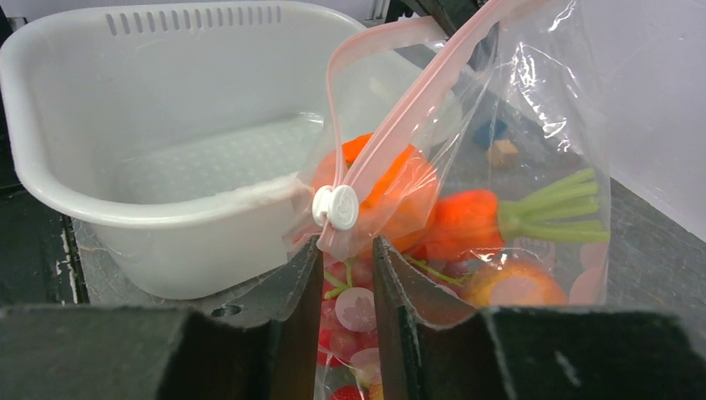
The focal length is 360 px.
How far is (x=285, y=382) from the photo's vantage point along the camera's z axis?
2.61 inches

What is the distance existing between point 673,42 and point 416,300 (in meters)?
0.65

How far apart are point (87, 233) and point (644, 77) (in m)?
0.75

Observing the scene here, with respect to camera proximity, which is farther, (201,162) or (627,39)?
(627,39)

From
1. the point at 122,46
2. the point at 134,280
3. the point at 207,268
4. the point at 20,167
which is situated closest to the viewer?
the point at 20,167

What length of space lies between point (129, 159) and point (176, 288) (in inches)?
7.88

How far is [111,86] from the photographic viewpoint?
36.1 centimetres

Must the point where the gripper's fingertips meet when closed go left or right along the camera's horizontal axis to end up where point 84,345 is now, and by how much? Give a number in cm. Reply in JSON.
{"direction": "left", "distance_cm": 2.2}

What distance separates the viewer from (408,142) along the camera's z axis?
145 mm

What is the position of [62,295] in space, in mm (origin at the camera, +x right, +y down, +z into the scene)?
(-241, 78, 296)

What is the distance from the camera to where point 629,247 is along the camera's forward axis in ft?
1.54

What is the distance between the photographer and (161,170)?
40.9 cm

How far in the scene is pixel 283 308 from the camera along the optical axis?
76 mm

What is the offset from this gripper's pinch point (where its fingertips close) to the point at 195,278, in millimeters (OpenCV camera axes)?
(-118, 43, 126)

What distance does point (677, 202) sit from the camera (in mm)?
540

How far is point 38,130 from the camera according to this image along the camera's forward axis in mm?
236

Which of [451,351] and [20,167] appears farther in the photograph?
[20,167]

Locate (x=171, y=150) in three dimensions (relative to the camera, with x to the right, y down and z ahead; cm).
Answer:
(-21.6, -6.1, 43.2)

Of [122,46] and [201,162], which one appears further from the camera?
[201,162]

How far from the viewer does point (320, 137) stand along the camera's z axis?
496mm

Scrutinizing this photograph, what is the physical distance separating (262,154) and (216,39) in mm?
140

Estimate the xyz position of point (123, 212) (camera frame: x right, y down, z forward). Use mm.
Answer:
(-119, 6, 187)

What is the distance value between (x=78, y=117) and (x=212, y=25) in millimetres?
166

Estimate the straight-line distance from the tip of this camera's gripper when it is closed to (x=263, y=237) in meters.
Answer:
0.13

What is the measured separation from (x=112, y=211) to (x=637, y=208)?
0.65 m

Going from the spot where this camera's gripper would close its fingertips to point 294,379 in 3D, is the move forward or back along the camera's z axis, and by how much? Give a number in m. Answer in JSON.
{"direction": "back", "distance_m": 0.074}

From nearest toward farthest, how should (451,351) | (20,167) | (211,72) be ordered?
1. (451,351)
2. (20,167)
3. (211,72)
